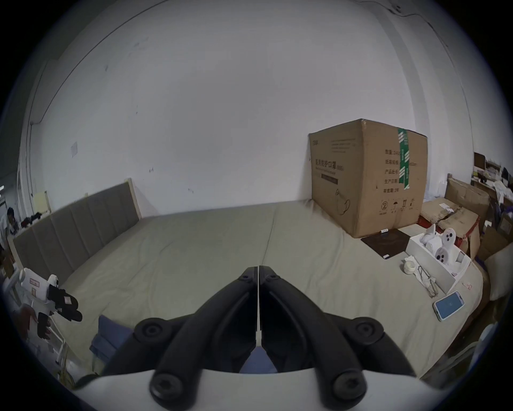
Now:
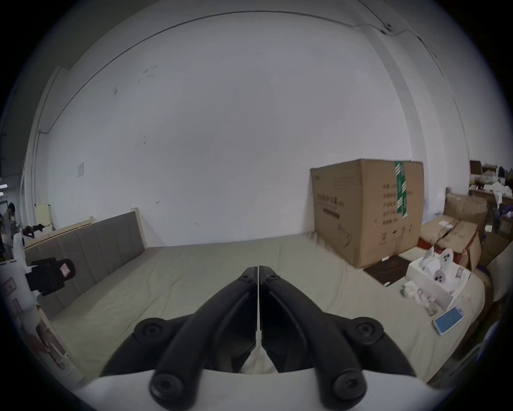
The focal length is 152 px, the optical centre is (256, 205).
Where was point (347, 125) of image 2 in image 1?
[349, 93]
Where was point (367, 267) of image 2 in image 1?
[365, 237]
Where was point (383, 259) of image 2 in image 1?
[382, 231]
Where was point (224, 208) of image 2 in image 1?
[218, 173]
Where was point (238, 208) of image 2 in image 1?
[232, 172]
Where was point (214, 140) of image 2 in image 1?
[208, 103]
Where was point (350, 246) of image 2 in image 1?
[348, 212]
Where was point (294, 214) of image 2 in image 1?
[290, 179]
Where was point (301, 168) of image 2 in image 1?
[299, 132]
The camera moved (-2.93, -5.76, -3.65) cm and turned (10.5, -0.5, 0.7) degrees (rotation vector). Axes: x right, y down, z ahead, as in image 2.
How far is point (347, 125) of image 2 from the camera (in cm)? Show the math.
Match in image 1: (349, 93)
Lens distortion: too large to triangulate
Depth ≈ 103.9 cm
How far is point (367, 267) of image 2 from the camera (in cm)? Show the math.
Match in image 1: (365, 237)
Lens distortion: too large to triangulate
Depth ≈ 55.2 cm
